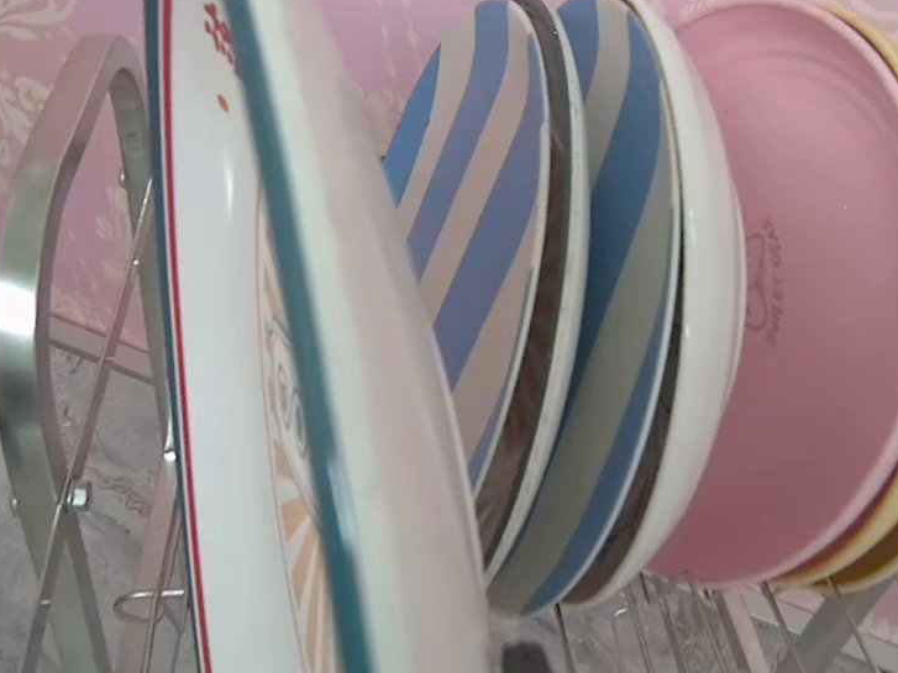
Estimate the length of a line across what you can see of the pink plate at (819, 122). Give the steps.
Real size ~ 16.7 cm
Opposite edges: (789, 571), (817, 8)
Size in the image = sqrt((817 - 789)**2 + (571 - 8)**2) = 564 px
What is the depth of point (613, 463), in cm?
21.4
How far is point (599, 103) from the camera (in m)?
0.259
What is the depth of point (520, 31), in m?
0.254
